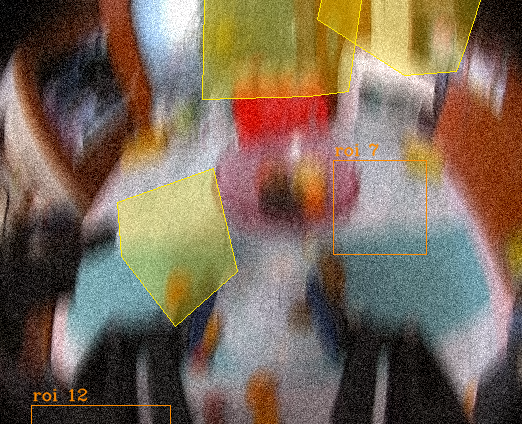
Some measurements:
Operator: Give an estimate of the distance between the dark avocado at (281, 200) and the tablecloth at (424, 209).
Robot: The distance of the dark avocado at (281, 200) from the tablecloth at (424, 209) is about 349 millimetres.
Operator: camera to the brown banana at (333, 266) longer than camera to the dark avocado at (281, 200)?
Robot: No
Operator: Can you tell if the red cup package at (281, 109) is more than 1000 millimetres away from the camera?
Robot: No
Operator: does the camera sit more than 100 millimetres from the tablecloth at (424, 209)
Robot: Yes
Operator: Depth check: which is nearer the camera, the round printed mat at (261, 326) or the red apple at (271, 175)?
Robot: The nearer to the camera, of the round printed mat at (261, 326) and the red apple at (271, 175), is the round printed mat.
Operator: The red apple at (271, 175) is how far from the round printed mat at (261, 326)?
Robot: Measured point to point, the round printed mat at (261, 326) and the red apple at (271, 175) are 263 millimetres apart.
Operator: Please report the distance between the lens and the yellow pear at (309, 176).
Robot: The camera depth at the yellow pear at (309, 176) is 343 millimetres.
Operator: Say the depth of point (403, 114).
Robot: The distance from the camera to point (403, 114) comes out to 416 millimetres.
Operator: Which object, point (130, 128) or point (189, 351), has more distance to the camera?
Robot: For point (130, 128) versus point (189, 351), the deeper object is point (130, 128).
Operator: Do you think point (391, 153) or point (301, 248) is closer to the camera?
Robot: Between point (391, 153) and point (301, 248), the lens is nearest to point (301, 248).
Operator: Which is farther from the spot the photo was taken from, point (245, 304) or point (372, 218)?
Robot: When point (245, 304) and point (372, 218) are compared by camera distance, the farther is point (372, 218).
